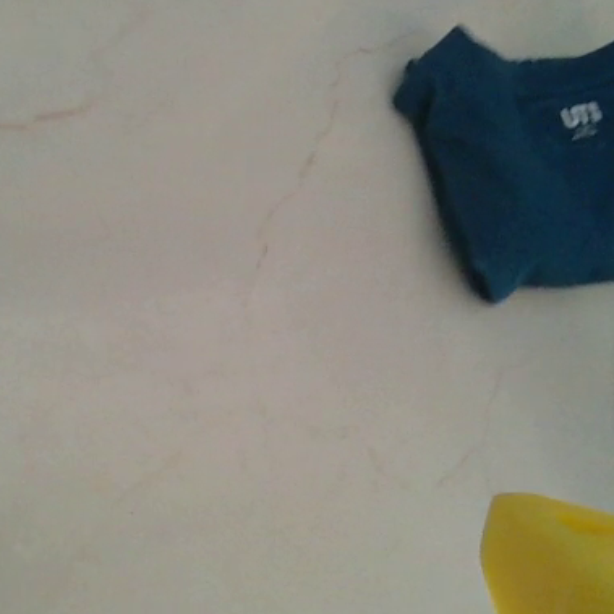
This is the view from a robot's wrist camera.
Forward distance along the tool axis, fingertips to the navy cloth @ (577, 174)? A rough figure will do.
approx. 298 millimetres
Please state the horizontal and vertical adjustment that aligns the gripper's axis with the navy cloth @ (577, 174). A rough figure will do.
right by 207 millimetres, down by 27 millimetres
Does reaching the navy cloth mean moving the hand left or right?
right
